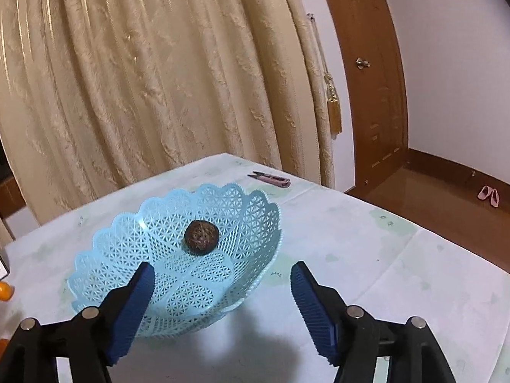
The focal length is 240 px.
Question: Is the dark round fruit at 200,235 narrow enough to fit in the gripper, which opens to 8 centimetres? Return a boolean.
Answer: true

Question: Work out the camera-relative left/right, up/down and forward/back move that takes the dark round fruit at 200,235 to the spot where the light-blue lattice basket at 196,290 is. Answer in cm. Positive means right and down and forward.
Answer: -0.1, 4.8, -4.4

